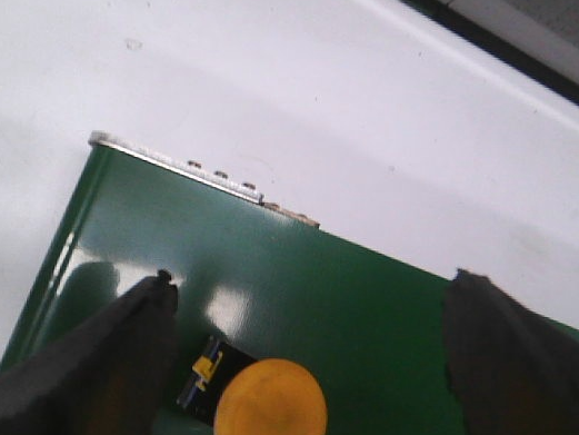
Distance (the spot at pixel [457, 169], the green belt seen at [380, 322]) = 15.4 cm
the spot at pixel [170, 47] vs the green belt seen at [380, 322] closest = the green belt seen at [380, 322]
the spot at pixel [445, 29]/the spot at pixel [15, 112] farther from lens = the spot at pixel [445, 29]
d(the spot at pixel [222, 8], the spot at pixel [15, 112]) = 13.3 cm
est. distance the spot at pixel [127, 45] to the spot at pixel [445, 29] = 22.5 cm
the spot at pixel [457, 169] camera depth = 38.1 cm
